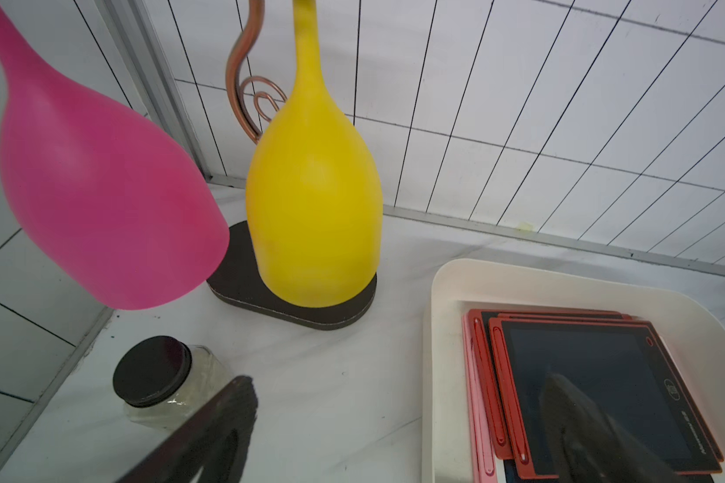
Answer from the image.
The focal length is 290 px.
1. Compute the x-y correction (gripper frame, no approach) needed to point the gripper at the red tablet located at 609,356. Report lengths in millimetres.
275 mm to the right; 221 mm down
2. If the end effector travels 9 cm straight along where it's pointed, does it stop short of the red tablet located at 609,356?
yes
